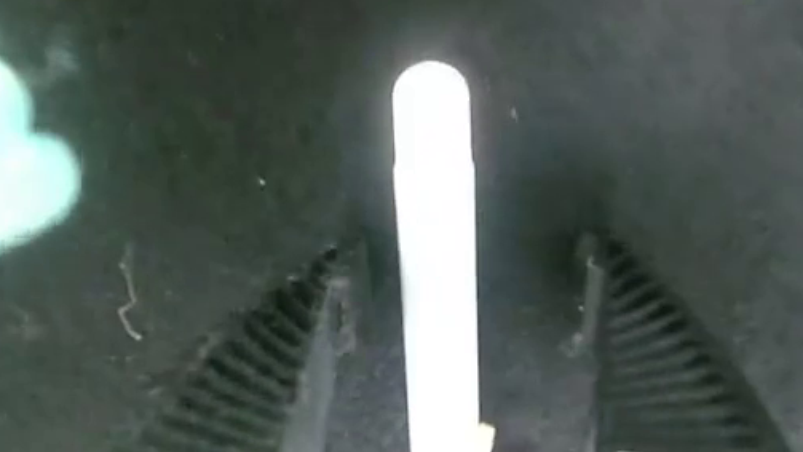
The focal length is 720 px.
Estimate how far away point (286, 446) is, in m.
0.09
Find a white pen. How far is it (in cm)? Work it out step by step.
Position in the image: (436, 206)
Edges: (402, 312), (476, 307)
Size in the image = sqrt((476 - 402)^2 + (312 - 307)^2) = 74 px
True size: about 1.3 cm
Distance from the camera = focal length * true size / size in the image = 720 * 1.3 / 74 = 12.6 cm
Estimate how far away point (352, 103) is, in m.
0.12
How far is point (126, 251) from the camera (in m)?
0.12
